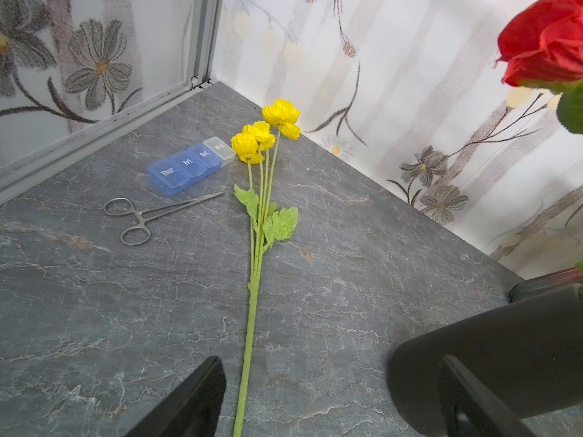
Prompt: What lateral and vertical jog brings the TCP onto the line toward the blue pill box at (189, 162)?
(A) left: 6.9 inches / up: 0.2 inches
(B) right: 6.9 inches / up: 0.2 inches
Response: (A)

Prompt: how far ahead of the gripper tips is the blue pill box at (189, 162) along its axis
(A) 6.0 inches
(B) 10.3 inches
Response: (B)

